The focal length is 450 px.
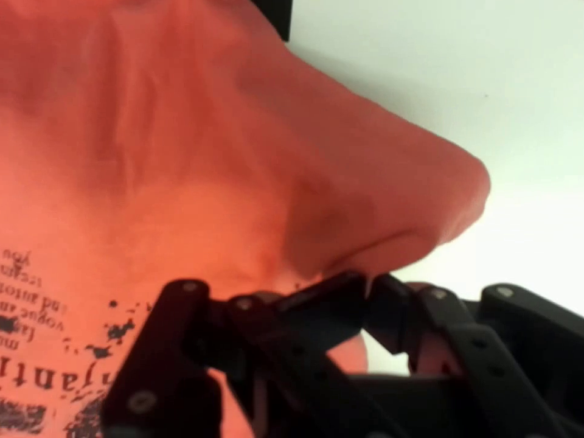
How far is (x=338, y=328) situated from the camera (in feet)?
0.341

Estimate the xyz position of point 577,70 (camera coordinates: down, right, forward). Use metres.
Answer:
(-0.068, 0.130, 0.213)

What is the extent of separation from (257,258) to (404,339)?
0.267 ft

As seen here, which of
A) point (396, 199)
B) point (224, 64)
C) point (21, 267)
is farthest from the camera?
point (21, 267)

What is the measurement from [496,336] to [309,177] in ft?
0.281

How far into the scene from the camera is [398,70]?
207 millimetres

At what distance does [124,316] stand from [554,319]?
0.570ft

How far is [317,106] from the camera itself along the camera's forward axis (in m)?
0.181

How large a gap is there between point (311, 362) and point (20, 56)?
17.2cm

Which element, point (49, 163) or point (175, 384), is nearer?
point (175, 384)

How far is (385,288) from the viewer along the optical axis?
133mm

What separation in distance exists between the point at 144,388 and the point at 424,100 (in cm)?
17.7

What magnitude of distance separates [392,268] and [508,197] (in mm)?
108

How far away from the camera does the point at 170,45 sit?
181mm

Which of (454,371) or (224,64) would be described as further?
(224,64)

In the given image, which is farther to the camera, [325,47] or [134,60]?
[325,47]

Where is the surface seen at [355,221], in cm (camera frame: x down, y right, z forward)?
(0.1, 2.2, 15.8)

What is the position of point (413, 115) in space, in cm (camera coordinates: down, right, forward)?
(-4.9, 5.7, 21.3)

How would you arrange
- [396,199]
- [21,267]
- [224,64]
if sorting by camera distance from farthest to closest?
[21,267]
[224,64]
[396,199]

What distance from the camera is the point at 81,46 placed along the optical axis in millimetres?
178

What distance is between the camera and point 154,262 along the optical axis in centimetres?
20.4

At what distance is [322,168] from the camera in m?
0.163

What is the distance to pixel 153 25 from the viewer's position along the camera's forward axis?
7.04 inches
